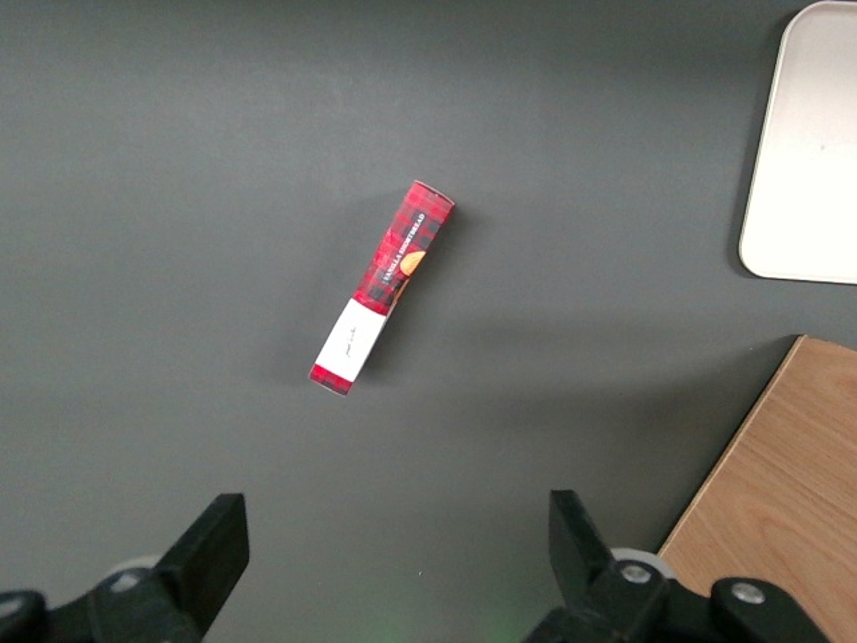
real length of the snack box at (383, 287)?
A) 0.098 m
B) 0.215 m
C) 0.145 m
B) 0.215 m
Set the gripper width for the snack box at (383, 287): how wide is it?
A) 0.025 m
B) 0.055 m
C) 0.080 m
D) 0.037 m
D) 0.037 m
